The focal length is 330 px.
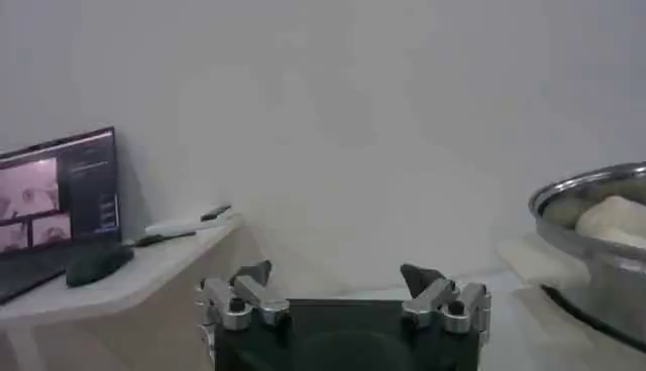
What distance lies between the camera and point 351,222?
686 millimetres

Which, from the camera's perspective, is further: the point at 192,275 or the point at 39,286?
the point at 192,275

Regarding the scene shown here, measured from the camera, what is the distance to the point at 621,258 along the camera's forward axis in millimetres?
229

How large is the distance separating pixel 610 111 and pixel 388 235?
17.55 inches

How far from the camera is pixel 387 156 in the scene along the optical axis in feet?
2.156

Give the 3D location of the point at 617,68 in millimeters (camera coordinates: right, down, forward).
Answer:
(499, -208, 564)

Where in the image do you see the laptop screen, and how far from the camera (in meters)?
(56, 206), 0.736 meters

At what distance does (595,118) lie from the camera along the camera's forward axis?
584mm

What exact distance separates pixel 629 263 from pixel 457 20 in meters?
0.521

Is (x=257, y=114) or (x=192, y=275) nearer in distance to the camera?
(x=257, y=114)

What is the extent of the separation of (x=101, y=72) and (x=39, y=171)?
0.270 metres

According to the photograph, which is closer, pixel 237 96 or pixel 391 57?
pixel 391 57

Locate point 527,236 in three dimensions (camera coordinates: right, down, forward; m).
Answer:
(0.200, 0.046, 0.326)

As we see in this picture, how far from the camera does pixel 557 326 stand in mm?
286

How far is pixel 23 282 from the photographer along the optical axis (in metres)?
0.531

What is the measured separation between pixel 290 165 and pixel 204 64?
10.99 inches

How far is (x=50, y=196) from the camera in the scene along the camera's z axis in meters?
0.742

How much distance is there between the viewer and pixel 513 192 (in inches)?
24.68
